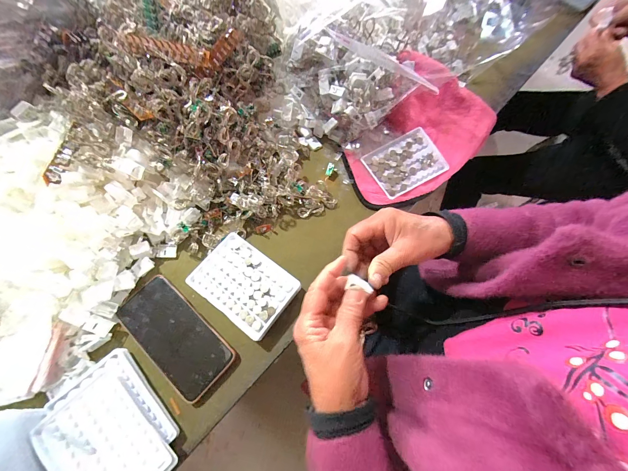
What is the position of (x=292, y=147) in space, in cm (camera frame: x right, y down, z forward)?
(-3.7, -15.4, 47.1)

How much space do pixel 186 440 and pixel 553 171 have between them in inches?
43.39

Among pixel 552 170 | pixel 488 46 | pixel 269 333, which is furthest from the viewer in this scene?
pixel 552 170

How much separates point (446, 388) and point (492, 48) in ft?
2.296

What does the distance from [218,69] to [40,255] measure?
35.2 cm

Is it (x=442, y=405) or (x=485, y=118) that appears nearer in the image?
(x=442, y=405)

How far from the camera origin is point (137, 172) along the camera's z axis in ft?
1.254

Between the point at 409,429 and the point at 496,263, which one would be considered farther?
the point at 496,263

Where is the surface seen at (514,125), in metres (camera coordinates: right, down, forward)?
(0.685, -0.375, 0.915)

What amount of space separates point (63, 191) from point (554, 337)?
0.540 m

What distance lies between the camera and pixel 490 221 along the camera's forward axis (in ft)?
1.017

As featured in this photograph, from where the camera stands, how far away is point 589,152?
2.488ft

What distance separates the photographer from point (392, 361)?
1.030 feet

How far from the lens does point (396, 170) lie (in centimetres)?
46.3

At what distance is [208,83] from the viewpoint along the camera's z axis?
1.303 feet

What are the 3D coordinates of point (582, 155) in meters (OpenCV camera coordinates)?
(0.771, -0.229, 0.769)

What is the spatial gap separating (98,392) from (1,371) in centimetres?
12.3

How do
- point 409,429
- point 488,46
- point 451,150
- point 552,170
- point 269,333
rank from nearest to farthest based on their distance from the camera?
point 409,429, point 269,333, point 451,150, point 488,46, point 552,170

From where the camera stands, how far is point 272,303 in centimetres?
36.2

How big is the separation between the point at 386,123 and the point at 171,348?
58.5 cm

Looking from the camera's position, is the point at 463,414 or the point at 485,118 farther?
the point at 485,118

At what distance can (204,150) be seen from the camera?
40.5 centimetres

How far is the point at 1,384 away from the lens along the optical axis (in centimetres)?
31.7
